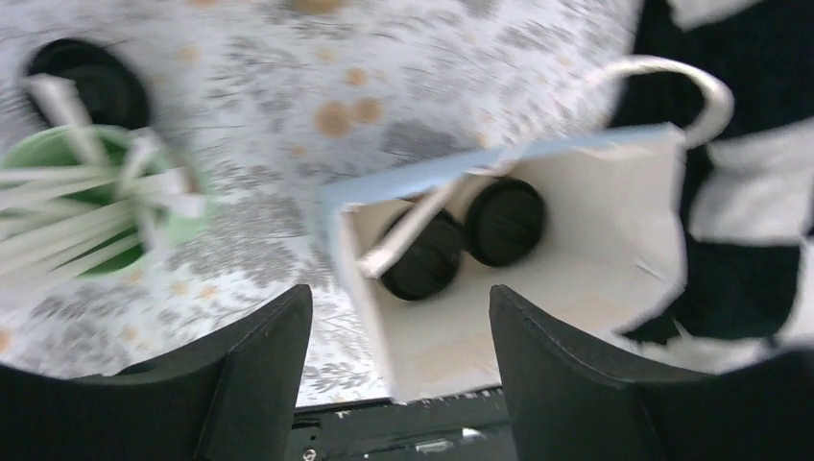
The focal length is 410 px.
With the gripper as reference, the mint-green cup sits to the left.
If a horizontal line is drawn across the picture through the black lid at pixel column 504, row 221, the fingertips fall below it.
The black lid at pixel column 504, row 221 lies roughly 254 mm from the fingertips.
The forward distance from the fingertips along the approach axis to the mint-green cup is 135 mm.
